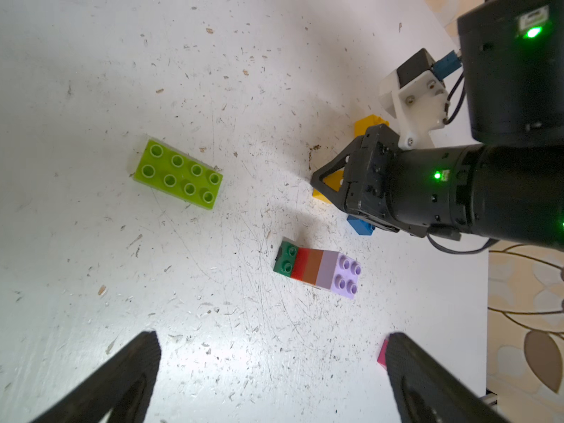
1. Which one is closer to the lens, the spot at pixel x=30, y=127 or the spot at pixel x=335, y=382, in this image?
The spot at pixel x=30, y=127.
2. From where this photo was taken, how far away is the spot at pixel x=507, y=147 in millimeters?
135 millimeters.
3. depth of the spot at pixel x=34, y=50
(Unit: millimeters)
149 millimeters.
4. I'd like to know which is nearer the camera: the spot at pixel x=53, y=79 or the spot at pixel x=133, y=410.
The spot at pixel x=133, y=410.
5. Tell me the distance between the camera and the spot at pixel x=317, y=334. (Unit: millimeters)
274 millimeters.
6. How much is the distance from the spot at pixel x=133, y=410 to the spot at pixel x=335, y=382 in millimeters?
271 millimeters.
